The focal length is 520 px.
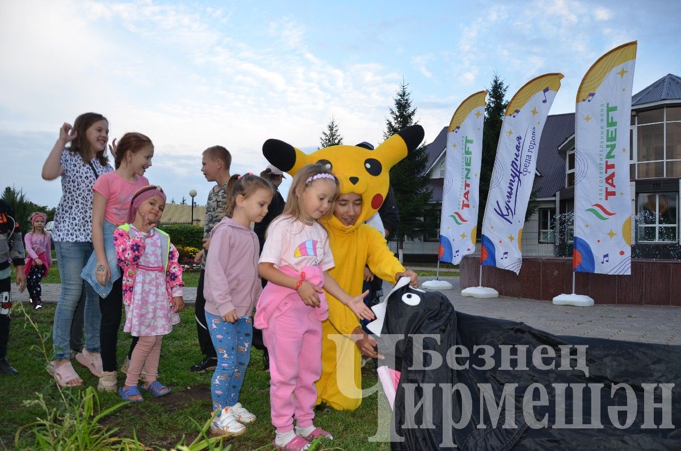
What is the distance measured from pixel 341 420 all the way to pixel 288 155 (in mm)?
1911

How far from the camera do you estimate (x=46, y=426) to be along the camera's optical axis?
8.73 ft

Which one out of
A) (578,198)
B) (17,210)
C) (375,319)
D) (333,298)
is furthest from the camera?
(17,210)

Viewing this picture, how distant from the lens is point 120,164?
4207 mm

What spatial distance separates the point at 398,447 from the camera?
255 centimetres

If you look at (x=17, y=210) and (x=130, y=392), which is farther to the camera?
(x=17, y=210)

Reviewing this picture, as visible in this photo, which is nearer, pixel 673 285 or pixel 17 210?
pixel 673 285

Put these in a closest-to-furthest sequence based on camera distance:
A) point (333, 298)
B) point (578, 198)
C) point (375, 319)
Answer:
point (375, 319), point (333, 298), point (578, 198)

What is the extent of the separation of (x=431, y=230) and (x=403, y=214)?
1.80 m

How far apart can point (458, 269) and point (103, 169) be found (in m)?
22.5

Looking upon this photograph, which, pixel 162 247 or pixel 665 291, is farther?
pixel 665 291

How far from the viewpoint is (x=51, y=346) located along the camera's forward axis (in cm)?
532

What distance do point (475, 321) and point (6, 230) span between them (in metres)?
3.99

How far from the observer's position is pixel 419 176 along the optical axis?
28984 mm

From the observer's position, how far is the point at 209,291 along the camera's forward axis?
3.28m

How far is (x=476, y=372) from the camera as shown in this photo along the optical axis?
2.70m

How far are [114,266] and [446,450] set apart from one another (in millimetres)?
2751

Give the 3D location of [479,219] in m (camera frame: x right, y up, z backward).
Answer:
(7.19, 0.32, -27.09)

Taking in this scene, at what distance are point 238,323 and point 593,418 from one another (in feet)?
7.04

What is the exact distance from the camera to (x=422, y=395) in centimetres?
258

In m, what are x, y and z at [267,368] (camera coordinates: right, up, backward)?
(-0.67, -1.30, -4.76)

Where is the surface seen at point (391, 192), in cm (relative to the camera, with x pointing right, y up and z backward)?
(46, 30, -473)

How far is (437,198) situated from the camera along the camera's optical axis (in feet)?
94.7
